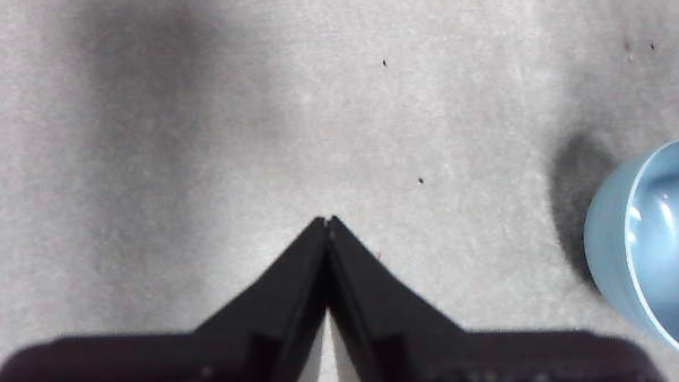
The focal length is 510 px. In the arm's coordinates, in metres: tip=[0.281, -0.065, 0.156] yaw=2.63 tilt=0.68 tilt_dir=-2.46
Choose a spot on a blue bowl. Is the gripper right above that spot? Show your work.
Blue bowl: pixel (632, 289)
Where the gripper would land: (245, 262)
Offset right in the image: about 0.189 m
Offset up in the image: about -0.014 m
Image right, in the arm's axes = (cos(yaw), sin(yaw)) = (cos(2.63), sin(2.63)) = (-0.872, 0.490)
Image up, in the arm's axes = (-sin(yaw), cos(yaw)) = (-0.490, -0.872)
Move = offset right * image right + offset up * image up = 0.189 * (-0.872, 0.490) + (-0.014) * (-0.490, -0.872) = (-0.158, 0.105) m
Target = tip + move = (0.281, -0.065) + (-0.158, 0.105) = (0.123, 0.040) m
Length of the move = sqrt((-0.158)^2 + 0.105^2) = 0.190 m
Lined up (within 0.02 m)? 0.190 >= 0.02, so no
